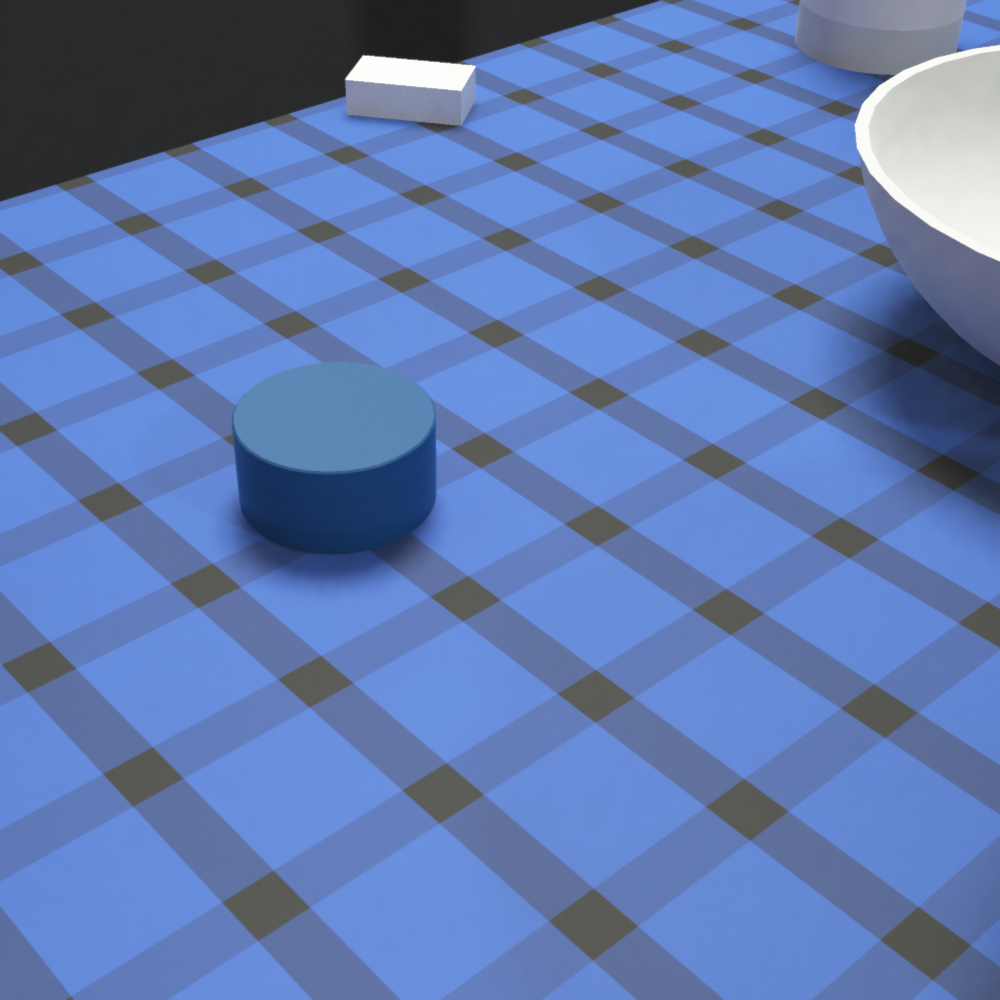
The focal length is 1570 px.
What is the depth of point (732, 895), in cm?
24.4
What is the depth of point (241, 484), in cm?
31.4
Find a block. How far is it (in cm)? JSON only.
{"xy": [410, 90], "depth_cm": 47.9}
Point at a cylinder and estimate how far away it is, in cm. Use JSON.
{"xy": [335, 457], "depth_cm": 30.2}
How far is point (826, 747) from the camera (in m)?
0.270
